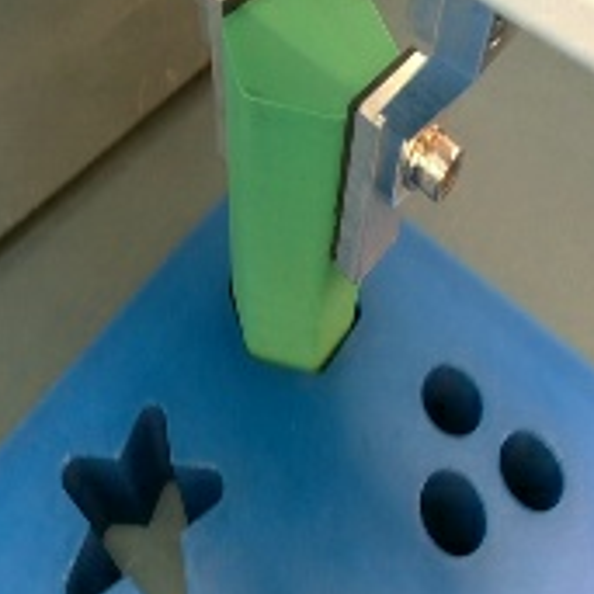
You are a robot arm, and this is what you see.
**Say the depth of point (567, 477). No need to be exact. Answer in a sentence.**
Point (567, 477) appears at a camera distance of 0.16 metres.

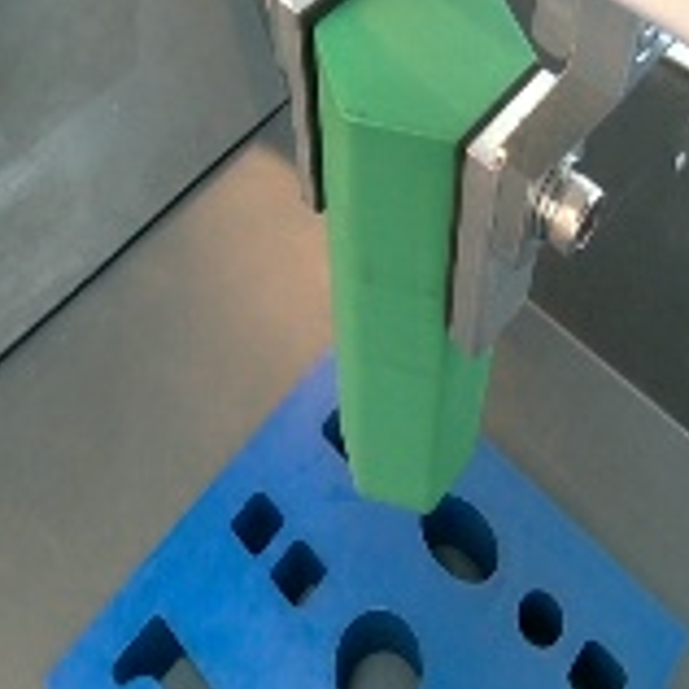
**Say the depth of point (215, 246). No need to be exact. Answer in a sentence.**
Point (215, 246) appears at a camera distance of 0.53 metres.

